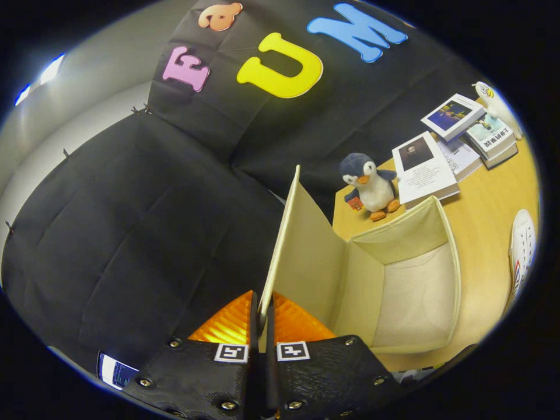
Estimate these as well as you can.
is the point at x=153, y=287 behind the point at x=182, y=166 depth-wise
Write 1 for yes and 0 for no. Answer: 0
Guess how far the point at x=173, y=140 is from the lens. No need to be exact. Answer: Close to 88 cm.
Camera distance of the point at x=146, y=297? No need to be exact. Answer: The camera is 51 cm from the point at x=146, y=297.
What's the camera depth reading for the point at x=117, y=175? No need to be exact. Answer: It's roughly 63 cm from the lens.
